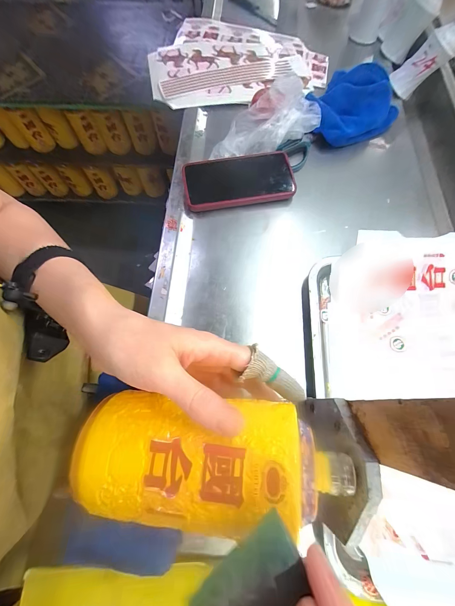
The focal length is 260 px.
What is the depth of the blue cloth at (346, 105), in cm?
44.7
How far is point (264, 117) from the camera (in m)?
0.380
